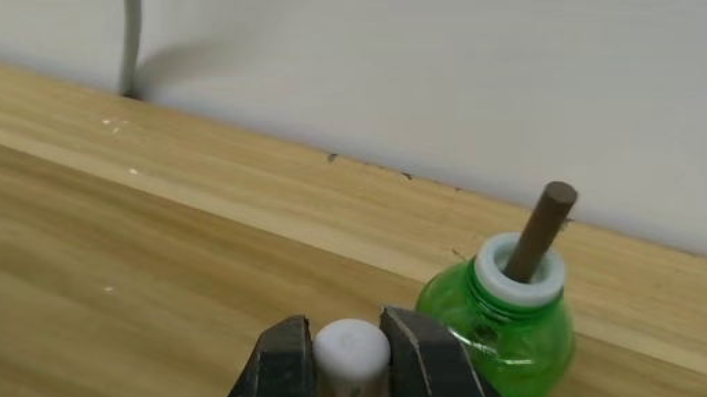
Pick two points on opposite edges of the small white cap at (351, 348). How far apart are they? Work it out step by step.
Actual span ≈ 1.2 cm
Edges: (347, 318), (357, 386)
Span in the image = √((357 - 347)² + (386 - 318)²) = 69 px
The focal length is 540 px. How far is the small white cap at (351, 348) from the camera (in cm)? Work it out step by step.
Distance from the camera = focal length × actual span / span in the image = 540 × 1.2 / 69 = 9.4 cm
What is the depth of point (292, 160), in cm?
23.1
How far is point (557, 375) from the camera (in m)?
0.138
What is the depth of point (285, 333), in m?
0.084
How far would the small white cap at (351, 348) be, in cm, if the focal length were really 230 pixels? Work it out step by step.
Distance from the camera = focal length × actual span / span in the image = 230 × 1.2 / 69 = 4.0 cm
